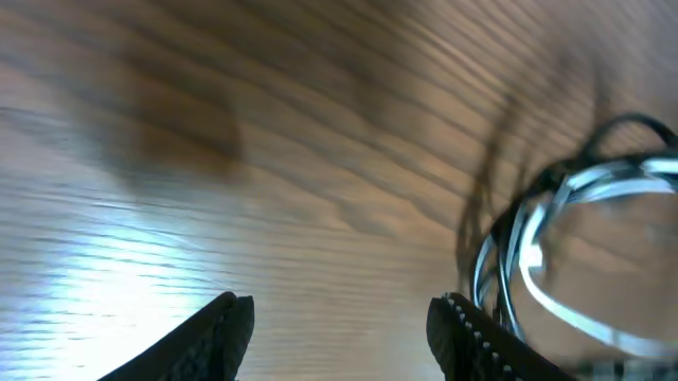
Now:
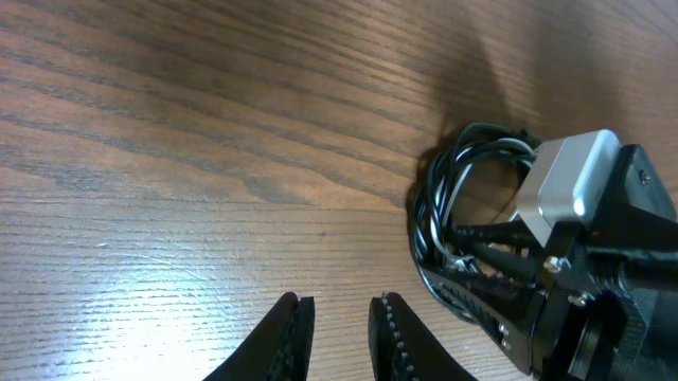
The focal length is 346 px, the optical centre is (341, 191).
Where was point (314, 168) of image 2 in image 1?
[410, 199]
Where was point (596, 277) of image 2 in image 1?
moved
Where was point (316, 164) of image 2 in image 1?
[413, 195]
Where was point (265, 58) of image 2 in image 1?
[396, 63]
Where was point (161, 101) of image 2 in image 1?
[271, 96]
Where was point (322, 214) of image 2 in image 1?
[404, 249]
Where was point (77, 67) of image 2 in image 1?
[181, 36]
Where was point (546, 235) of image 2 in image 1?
moved
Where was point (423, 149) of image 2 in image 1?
[516, 191]
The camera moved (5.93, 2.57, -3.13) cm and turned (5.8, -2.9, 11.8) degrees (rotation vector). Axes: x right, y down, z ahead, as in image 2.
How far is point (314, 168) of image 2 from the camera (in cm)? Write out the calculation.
Match in image 1: (410, 199)
Lens distortion: small
With the camera's turn undone = (410, 199) rotated by (-5.8, 2.9, -11.8) degrees = (433, 218)
Disparity in x = 433 - 314 = 119 px
Pixels from centre = 433 - 341 = 92 px
Depth = (focal length * move right - pixels from centre * move ahead) / disparity = (346 * 5.93 - 92 * (-3.13)) / 119 = (2051.78 - (-287.96)) / 119 = 2339.74 / 119 = 19.7 cm
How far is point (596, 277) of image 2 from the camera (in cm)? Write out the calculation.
Match in image 1: it moved, so can't triangulate
Estimated depth ≈ 12.3 cm
